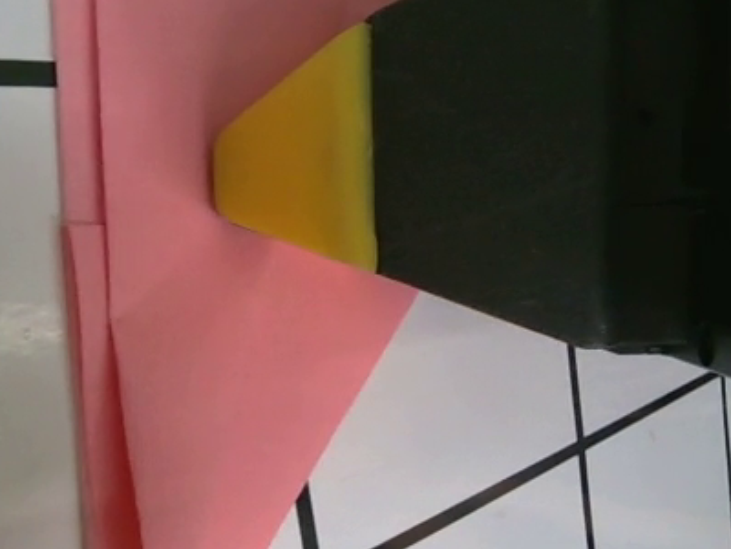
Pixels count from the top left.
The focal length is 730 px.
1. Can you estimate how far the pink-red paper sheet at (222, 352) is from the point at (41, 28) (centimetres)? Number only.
6.0
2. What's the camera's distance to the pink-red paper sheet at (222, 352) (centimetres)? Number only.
13.0
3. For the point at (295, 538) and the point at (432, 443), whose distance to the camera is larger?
point at (432, 443)
